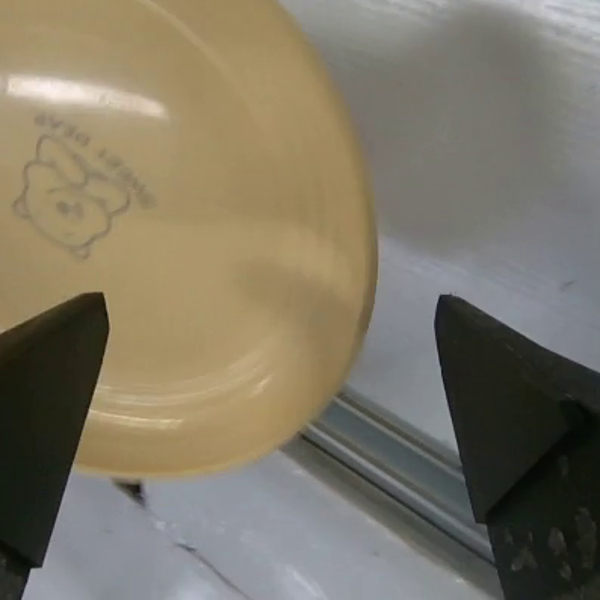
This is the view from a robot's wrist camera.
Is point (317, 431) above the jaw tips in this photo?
no
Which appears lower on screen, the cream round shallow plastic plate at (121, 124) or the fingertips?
the fingertips
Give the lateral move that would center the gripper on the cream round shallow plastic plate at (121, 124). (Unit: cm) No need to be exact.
left 4 cm
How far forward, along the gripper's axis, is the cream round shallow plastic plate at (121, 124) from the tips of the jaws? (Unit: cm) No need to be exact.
~5 cm
